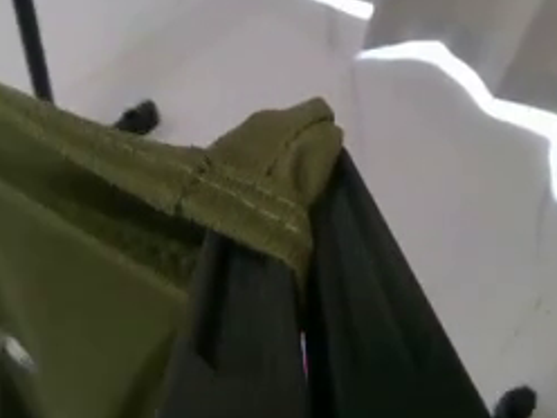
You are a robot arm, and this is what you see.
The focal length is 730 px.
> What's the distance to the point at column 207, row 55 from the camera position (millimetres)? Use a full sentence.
The point at column 207, row 55 sits 1347 millimetres from the camera.
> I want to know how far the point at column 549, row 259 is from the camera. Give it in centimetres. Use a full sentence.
The distance from the camera to the point at column 549, row 259 is 120.1 centimetres.
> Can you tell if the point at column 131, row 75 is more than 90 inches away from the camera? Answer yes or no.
No
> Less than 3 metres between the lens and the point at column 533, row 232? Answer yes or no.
Yes
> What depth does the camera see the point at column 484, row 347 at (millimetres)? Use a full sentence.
In camera coordinates, the point at column 484, row 347 has a depth of 1099 millimetres.
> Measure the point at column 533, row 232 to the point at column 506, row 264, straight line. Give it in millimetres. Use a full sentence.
The segment joining the point at column 533, row 232 and the point at column 506, row 264 has a length of 86 millimetres.
